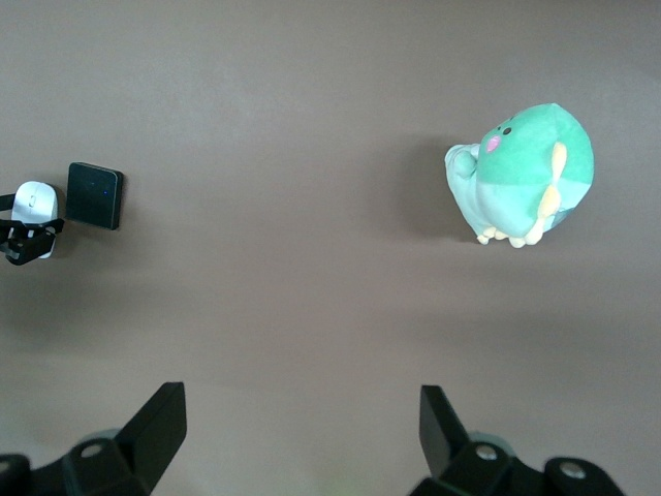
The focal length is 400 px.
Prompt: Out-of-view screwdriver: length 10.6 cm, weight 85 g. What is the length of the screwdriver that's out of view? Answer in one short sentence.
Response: The screwdriver is 10.6 cm long.

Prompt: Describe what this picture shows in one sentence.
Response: A green plush toy, a white computer mouse and a dark rectangular object are on a plain grey surface, with black gripper parts along the bottom and another black mechanical part at the left.

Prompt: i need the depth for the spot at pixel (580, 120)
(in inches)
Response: 20.1 in

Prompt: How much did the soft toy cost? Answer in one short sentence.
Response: I can't tell its price from the photo.

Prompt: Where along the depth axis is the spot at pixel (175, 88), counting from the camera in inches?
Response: 21.3 in

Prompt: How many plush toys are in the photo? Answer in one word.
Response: One

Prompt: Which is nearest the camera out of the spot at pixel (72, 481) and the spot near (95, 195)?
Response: the spot at pixel (72, 481)

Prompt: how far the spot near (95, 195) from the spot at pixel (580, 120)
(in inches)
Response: 26.2 in

